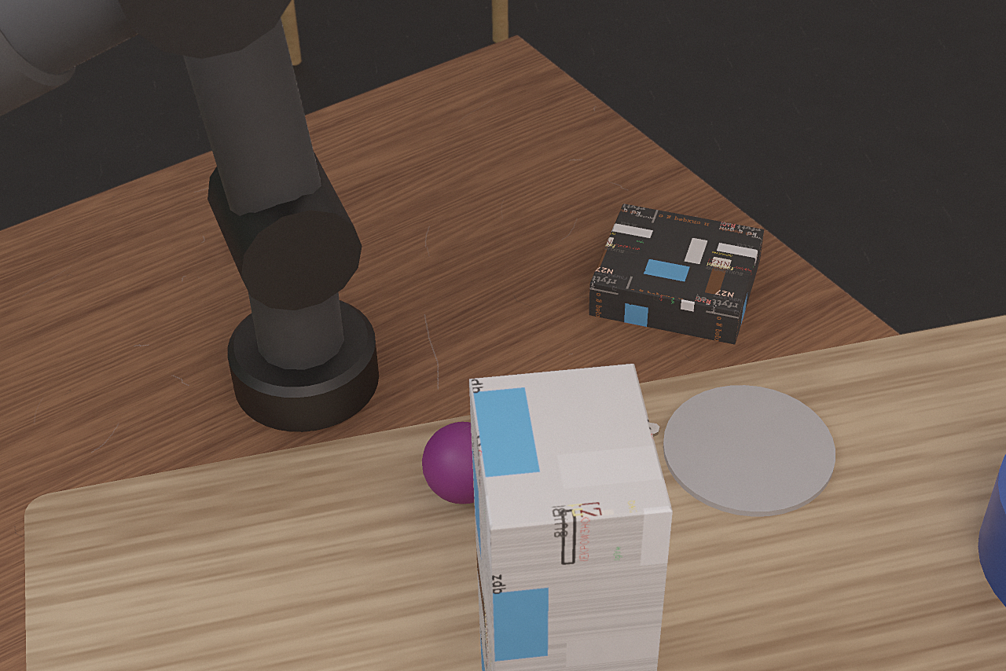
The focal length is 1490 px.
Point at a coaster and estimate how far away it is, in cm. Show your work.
Pixel: (749, 450)
Opposite edges: (663, 441), (834, 460)
Size in the image = √((834 - 663)² + (460 - 441)²) = 172 px
Actual size ≈ 9.1 cm
Distance from the camera = focal length · actual size / size in the image = 1490 · 9.1 / 172 = 78.8 cm
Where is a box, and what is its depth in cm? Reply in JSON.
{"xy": [568, 522], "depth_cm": 52.5}
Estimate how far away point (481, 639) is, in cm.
68.4
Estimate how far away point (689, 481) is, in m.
0.79
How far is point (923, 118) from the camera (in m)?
2.54
